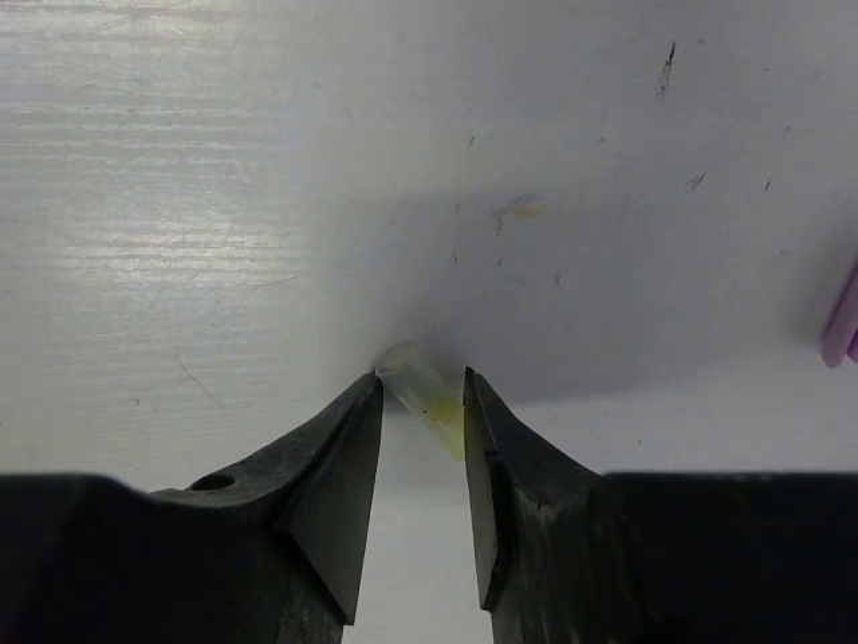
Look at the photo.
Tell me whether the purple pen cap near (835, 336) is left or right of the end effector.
Going by the photo, right.
